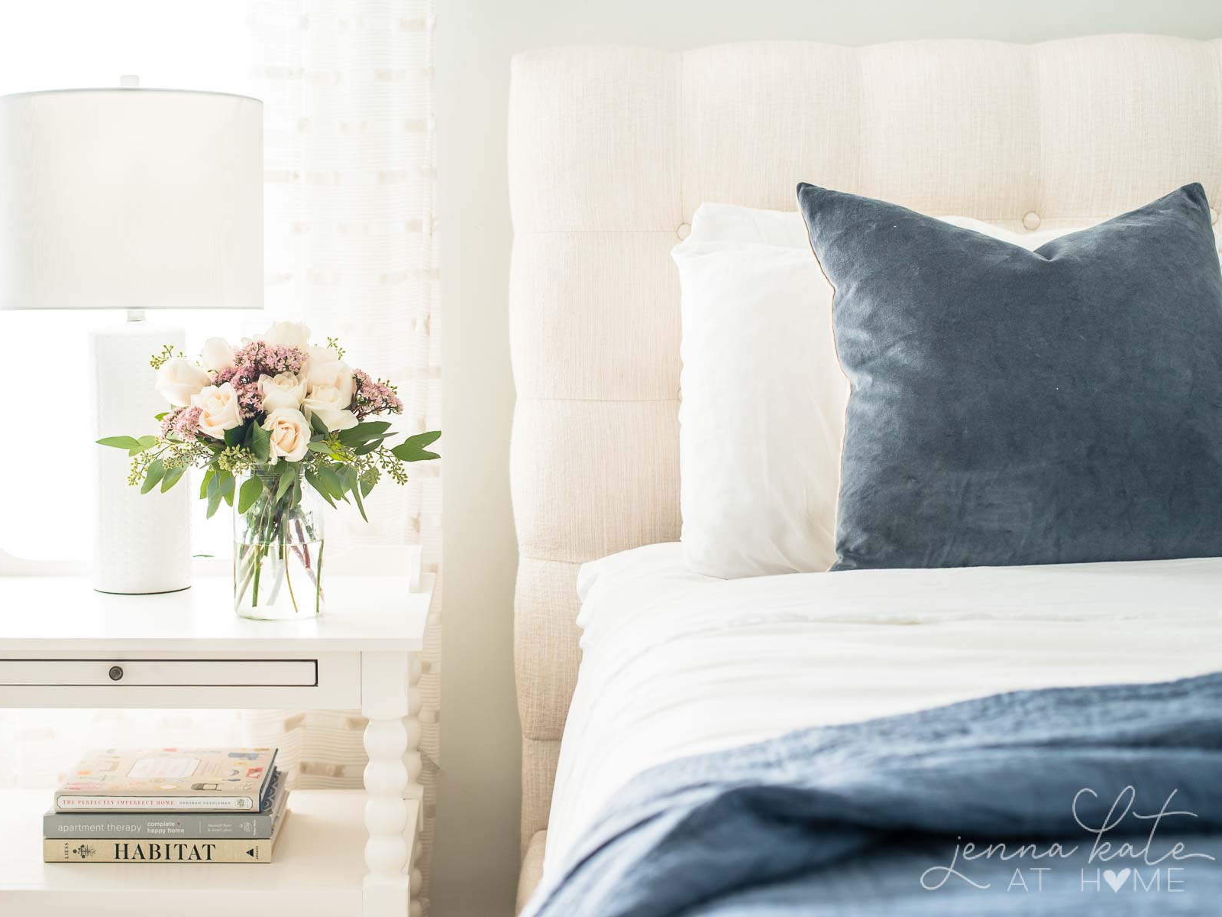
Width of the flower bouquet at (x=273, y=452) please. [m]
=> Best guess: 0.33 metres.
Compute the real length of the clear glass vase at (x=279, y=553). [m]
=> 0.18 metres, roughly.
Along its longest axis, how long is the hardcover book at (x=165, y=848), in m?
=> I'd say 0.27 metres.
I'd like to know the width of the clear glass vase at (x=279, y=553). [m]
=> 0.10 metres or so.
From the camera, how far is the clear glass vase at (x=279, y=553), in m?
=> Depth: 1.81 metres.
